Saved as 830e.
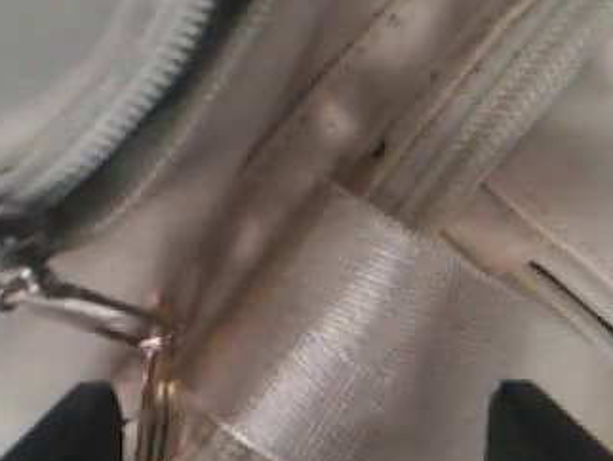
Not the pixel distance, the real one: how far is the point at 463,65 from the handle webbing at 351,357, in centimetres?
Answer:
~4.5 cm
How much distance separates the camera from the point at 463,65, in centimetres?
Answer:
Around 13.3 cm.
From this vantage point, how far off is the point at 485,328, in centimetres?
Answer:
I'd estimate 13.9 cm.
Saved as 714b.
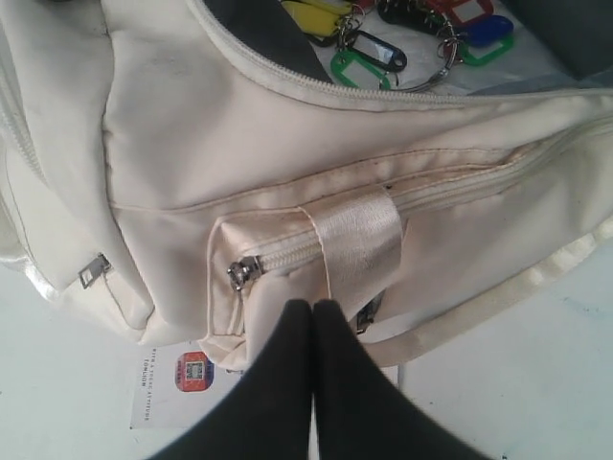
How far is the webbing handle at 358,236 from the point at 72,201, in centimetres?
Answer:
It's about 11.4 cm.
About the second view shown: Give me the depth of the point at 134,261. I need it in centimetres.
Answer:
That's 20.3 cm.
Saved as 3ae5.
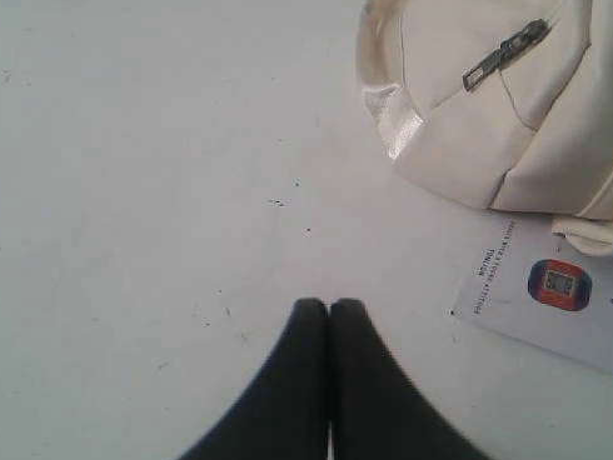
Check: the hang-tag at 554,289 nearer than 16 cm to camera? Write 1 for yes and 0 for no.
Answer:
0
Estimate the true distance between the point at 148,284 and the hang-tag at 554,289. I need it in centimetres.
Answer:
My estimate is 18.5 cm.
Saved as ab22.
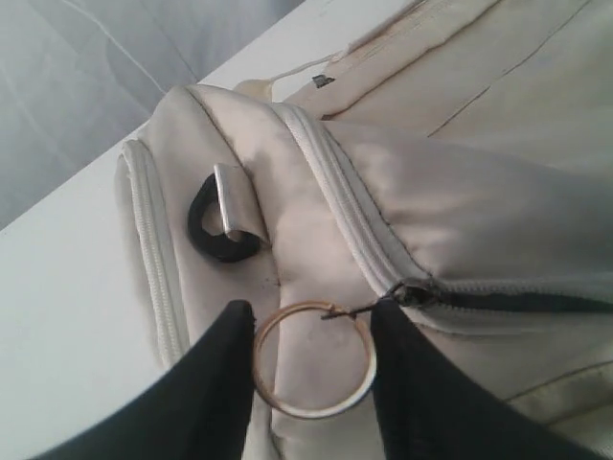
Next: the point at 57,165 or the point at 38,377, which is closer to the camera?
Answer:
That's the point at 38,377.
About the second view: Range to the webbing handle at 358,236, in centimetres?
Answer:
Its depth is about 19.8 cm.
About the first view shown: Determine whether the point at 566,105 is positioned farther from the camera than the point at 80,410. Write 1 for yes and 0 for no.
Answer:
1
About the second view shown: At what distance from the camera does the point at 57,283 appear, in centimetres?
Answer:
It's 29.3 cm away.
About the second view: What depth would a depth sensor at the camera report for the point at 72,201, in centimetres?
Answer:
It's 18.3 cm away.
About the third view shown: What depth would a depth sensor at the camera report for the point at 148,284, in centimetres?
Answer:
It's 30.0 cm away.
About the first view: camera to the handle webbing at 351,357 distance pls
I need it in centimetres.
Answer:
13.5 cm, roughly.
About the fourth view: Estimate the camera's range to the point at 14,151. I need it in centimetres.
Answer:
59.3 cm from the camera.
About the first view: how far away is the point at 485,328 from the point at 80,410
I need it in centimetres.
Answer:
About 6.2 cm apart.
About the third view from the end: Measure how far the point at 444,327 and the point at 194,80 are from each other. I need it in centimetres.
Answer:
Close to 26.8 cm.
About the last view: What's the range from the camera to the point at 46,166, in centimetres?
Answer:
The camera is 62.2 cm from the point at 46,166.
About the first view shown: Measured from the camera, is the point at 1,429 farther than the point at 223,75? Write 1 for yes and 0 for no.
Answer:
1
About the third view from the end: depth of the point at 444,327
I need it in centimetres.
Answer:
About 35.4 cm from the camera.
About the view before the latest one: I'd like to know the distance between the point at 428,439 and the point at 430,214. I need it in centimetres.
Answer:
roughly 24.1 cm
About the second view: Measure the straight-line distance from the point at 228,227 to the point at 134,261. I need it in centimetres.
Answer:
It comes to 4.7 cm.
